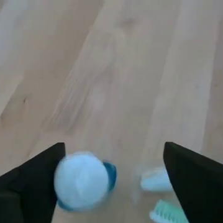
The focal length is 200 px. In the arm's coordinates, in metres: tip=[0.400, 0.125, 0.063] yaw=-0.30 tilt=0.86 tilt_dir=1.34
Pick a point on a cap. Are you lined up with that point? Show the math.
Cap: at (80, 181)
Going straight down, the gripper lands at: (113, 174)
Error right in the picture ≈ -0.013 m
Error up in the picture ≈ -0.021 m
Picture right, in the arm's axes = (cos(yaw), sin(yaw)) = (cos(-0.30), sin(-0.30)) = (0.955, -0.296)
Picture up, in the arm's axes = (-sin(yaw), cos(yaw)) = (0.296, 0.955)
Move = error right · picture right + error up · picture up = -0.013 · (0.955, -0.296) + (-0.021) · (0.296, 0.955) = (-0.019, -0.016) m
New position = tip + move = (0.400, 0.125) + (-0.019, -0.016) = (0.381, 0.109) m
Length of the move = √((-0.019)² + (-0.016)²) = 0.025 m
Lined up (within 0.02 m)? 0.025 ≥ 0.02, so no
